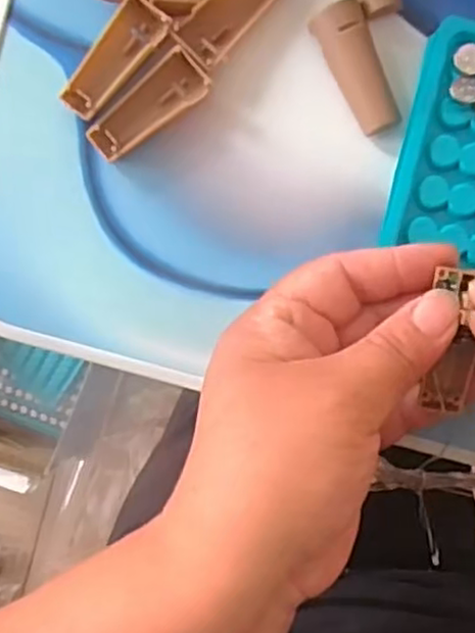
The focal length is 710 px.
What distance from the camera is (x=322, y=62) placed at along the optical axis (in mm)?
281

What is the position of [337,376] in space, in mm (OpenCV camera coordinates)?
(30, 18, 212)

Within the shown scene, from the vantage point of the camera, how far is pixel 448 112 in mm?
265

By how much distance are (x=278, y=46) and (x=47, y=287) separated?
13.3 centimetres

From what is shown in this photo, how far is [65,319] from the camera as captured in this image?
28.9 centimetres

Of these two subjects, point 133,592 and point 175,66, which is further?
point 175,66

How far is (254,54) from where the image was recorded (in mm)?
282

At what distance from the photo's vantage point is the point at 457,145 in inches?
10.47

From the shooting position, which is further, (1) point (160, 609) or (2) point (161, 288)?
(2) point (161, 288)

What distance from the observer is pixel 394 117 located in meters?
0.277

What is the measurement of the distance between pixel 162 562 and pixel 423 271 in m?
0.128

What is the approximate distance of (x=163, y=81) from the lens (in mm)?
279

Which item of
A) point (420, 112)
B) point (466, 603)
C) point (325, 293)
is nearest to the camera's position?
point (325, 293)

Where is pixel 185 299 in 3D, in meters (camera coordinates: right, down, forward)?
(-0.021, -0.007, 0.284)

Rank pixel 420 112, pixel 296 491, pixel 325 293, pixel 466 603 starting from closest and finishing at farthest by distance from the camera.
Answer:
pixel 296 491 → pixel 325 293 → pixel 420 112 → pixel 466 603

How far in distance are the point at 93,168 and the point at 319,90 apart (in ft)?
0.309

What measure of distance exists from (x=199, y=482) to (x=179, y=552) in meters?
0.021

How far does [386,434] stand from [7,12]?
22.0cm

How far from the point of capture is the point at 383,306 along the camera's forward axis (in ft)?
0.811

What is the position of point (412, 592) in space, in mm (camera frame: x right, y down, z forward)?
(82, 130, 329)

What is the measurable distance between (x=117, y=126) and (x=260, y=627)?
0.188 m

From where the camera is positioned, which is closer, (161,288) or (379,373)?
(379,373)

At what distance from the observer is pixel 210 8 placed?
27.7 centimetres
